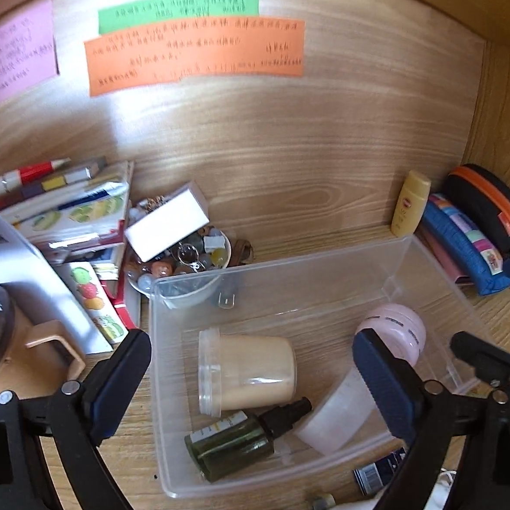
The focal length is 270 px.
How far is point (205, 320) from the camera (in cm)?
26.1
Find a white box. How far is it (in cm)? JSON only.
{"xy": [183, 213], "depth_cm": 21.7}
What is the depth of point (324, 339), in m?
0.251
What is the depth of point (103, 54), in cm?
15.8
